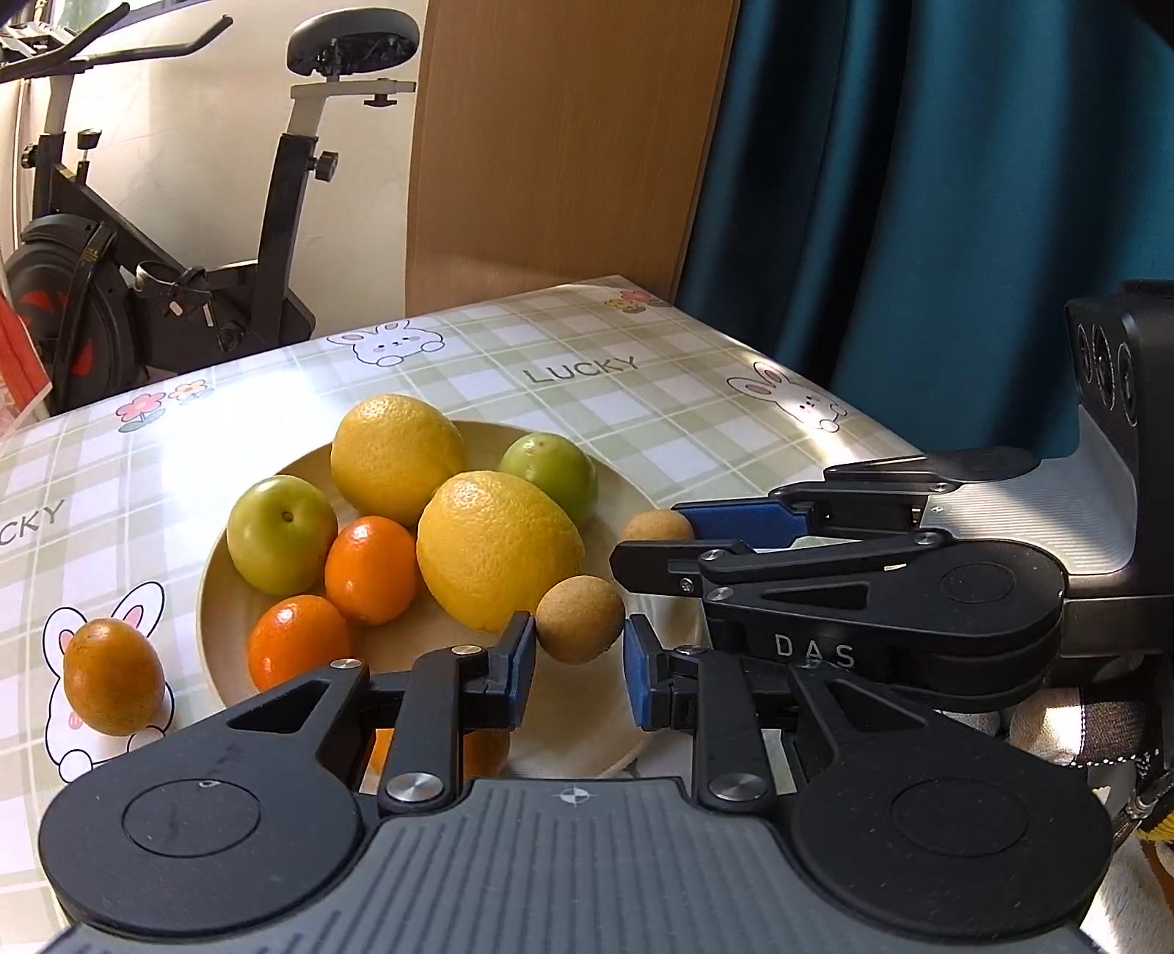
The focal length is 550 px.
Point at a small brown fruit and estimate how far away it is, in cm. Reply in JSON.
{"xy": [579, 618], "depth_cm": 14.3}
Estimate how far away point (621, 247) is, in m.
0.566
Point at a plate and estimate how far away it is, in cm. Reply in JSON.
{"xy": [219, 579], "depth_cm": 17.8}
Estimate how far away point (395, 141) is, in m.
1.000
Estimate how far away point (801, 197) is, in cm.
46.1
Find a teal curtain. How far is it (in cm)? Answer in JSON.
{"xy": [916, 183], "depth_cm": 32.3}
